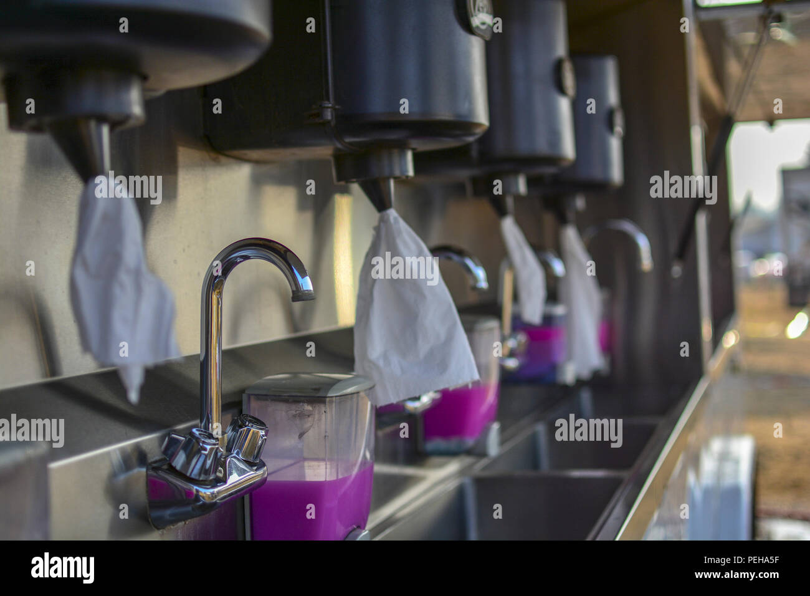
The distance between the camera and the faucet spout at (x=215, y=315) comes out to 1.158 m.
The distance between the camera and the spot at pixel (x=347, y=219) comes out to 1.651 m.
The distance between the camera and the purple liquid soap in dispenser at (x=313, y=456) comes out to 1.262 m.
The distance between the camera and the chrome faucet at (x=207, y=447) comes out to 1.126 m.
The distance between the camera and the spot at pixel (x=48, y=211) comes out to 1.155 m.
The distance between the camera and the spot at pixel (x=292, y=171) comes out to 1.529 m.
